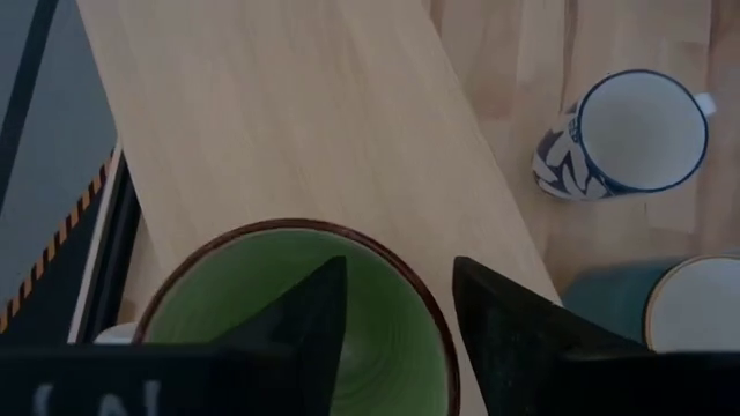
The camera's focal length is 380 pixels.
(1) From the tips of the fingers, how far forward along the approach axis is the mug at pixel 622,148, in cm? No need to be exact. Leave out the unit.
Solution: 15
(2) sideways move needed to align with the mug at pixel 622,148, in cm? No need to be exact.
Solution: right by 16
